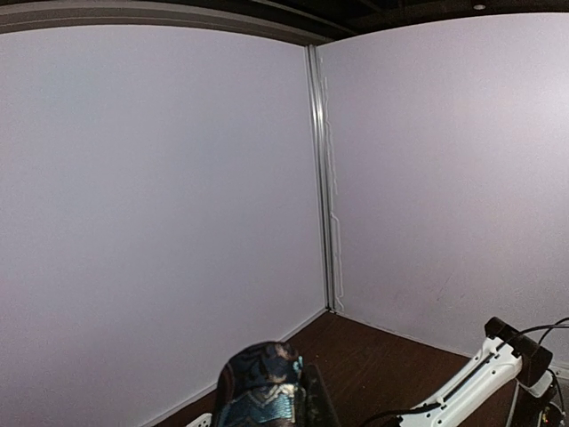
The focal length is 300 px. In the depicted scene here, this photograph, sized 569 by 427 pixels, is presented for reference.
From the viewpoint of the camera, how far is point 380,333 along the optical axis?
0.915 m

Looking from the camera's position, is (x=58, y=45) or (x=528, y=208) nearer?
(x=58, y=45)

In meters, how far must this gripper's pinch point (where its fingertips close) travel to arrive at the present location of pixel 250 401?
0.035

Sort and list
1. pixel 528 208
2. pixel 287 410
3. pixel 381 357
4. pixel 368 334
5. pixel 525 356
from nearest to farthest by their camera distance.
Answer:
pixel 287 410, pixel 525 356, pixel 528 208, pixel 381 357, pixel 368 334

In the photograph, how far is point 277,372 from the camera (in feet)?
0.228

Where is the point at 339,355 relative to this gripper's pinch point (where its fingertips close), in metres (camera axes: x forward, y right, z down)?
(0.747, 0.141, 0.349)

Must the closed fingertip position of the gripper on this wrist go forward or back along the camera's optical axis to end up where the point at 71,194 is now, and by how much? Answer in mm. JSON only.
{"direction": "forward", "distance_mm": 378}

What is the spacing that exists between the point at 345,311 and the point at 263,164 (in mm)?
652

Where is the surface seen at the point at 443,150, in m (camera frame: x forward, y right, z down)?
(0.714, 0.402, -0.191)

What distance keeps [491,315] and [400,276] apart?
0.320m

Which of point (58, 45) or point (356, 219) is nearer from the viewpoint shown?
point (58, 45)

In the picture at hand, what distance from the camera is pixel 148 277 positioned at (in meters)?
0.616

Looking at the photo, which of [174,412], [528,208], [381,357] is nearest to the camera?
[528,208]

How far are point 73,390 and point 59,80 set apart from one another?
0.654 metres

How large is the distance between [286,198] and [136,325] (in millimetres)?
554

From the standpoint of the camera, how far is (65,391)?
1.516ft

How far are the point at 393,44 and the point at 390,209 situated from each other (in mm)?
492

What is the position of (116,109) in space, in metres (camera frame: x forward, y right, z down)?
(0.512, -0.361, -0.230)

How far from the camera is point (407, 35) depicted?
26.55 inches

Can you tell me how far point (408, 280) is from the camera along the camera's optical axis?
2.929 ft

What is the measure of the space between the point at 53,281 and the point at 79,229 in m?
0.121

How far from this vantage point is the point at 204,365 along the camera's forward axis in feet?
2.436

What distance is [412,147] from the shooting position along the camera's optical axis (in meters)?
0.773

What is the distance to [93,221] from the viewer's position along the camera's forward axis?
1.685 ft

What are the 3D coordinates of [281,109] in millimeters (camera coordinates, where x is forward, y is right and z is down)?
(847, -32, -334)

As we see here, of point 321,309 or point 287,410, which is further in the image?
point 321,309

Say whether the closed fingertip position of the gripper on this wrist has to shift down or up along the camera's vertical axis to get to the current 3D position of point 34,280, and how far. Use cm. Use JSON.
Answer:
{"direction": "down", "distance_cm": 6.0}
